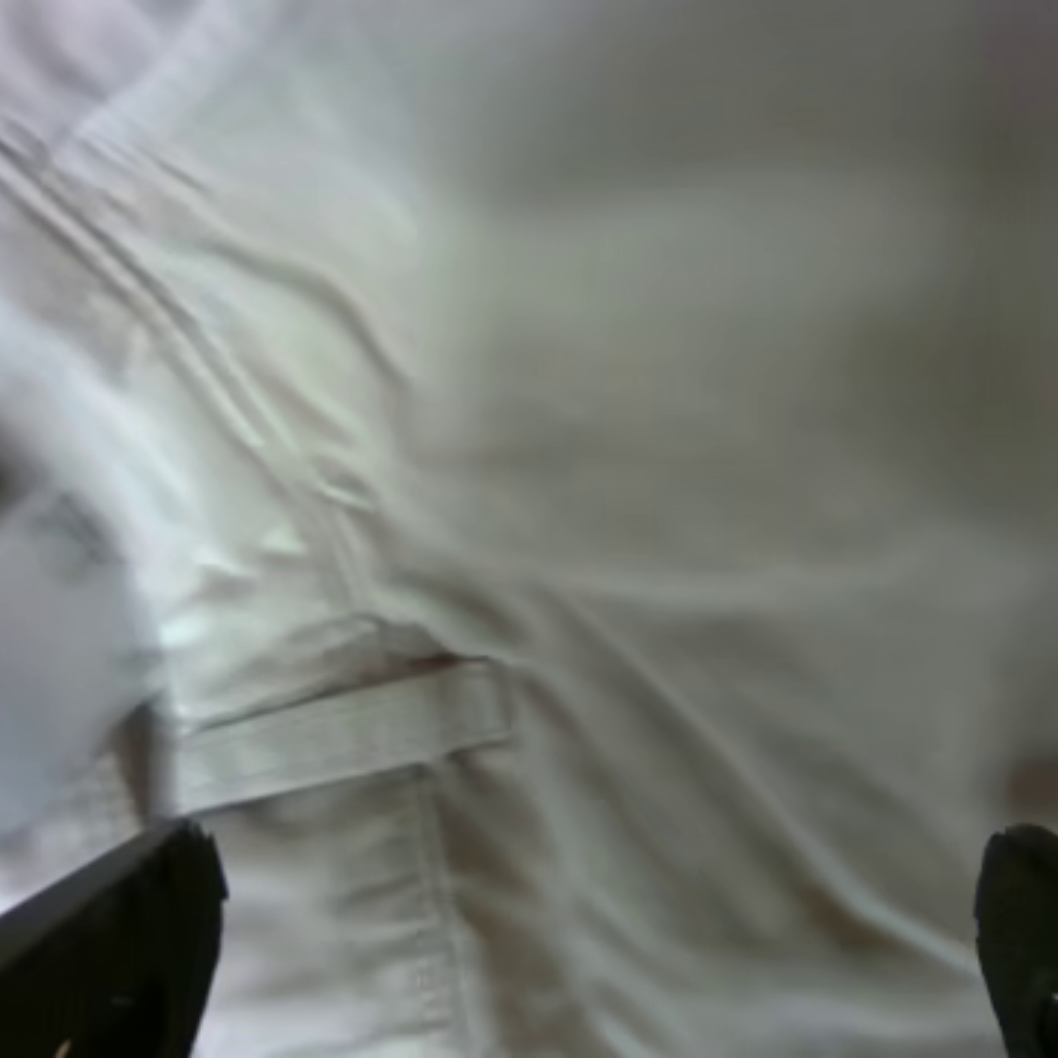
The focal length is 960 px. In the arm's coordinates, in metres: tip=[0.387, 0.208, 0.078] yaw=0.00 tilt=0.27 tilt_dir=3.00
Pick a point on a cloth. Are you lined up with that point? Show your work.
Cloth: at (862, 377)
Spot straight below the gripper: (726, 543)
Offset right in the picture ≈ 0.021 m
Offset up in the picture ≈ 0.031 m
Picture right, in the arm's axes = (cos(yaw), sin(yaw)) = (cos(0.00), sin(0.00)) = (1.000, 0.000)
Picture up, in the arm's axes = (-sin(yaw), cos(yaw)) = (0.000, 1.000)
Move = offset right · picture right + offset up · picture up = 0.021 · (1.000, 0.000) + 0.031 · (0.000, 1.000) = (0.021, 0.031) m
Target = tip + move = (0.387, 0.208) + (0.021, 0.031) = (0.408, 0.239) m
Length of the move = √(0.021² + 0.031²) = 0.037 m
Lined up (within 0.02 m)? 0.037 ≥ 0.02, so no
